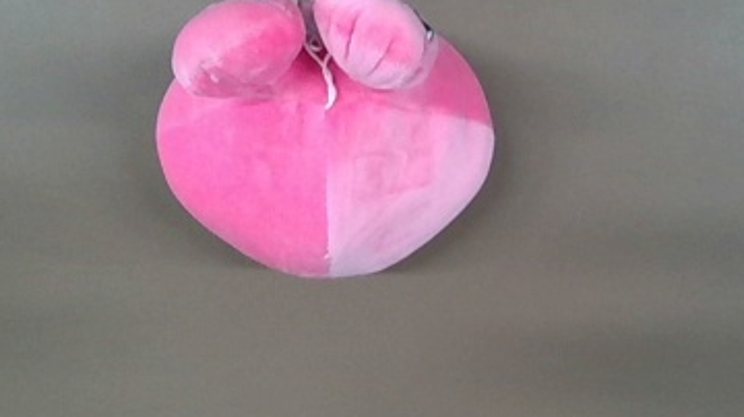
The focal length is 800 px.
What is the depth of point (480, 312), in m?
0.54
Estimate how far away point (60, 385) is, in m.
0.55
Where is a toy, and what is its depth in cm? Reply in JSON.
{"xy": [323, 126], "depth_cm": 36.7}
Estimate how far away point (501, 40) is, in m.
0.51
